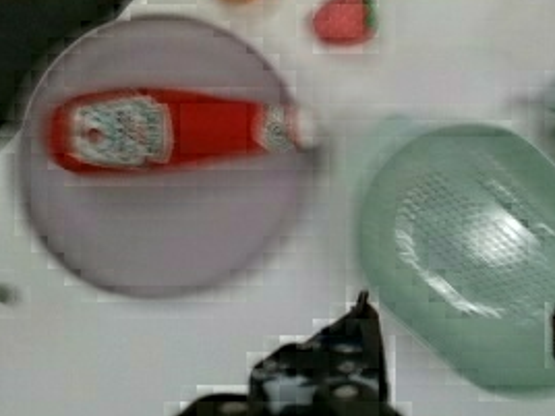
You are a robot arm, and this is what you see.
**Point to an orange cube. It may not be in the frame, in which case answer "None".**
None

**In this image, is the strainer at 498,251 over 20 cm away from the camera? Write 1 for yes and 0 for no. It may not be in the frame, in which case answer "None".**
1

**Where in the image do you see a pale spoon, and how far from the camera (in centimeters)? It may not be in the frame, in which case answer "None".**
None

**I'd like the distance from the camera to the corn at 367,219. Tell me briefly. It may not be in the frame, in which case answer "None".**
None

